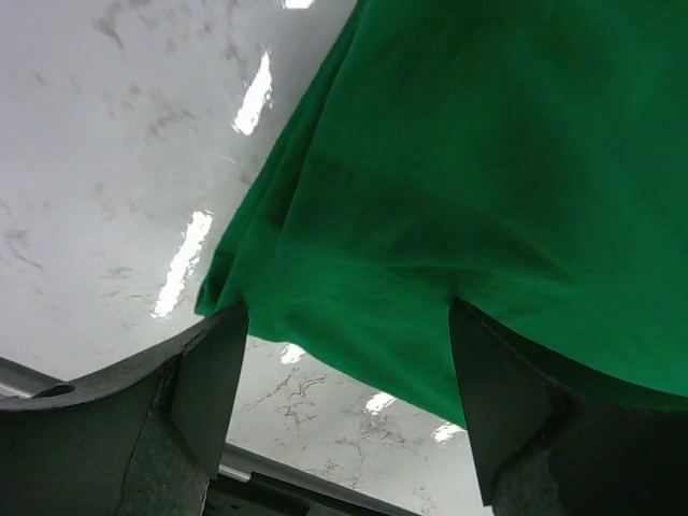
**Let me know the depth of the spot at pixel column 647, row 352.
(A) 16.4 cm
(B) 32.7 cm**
A

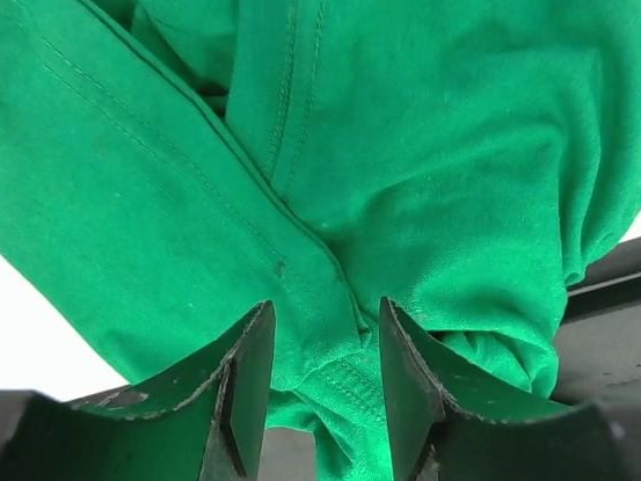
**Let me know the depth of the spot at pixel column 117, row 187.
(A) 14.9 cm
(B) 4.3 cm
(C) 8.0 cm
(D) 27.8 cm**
A

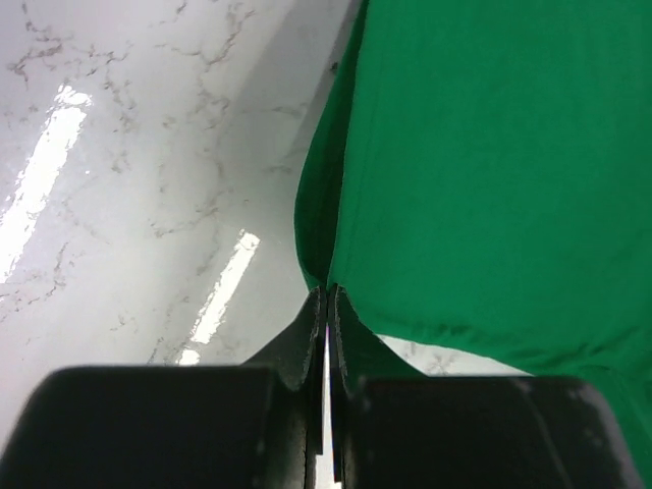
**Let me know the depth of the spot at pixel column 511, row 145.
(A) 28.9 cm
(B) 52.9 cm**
A

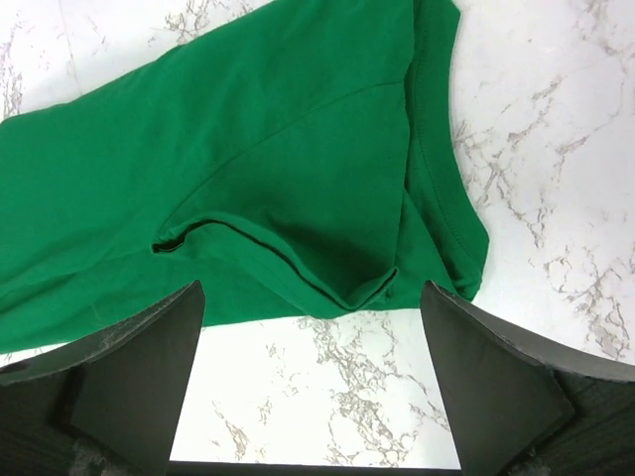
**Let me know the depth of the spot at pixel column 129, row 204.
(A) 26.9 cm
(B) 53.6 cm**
A

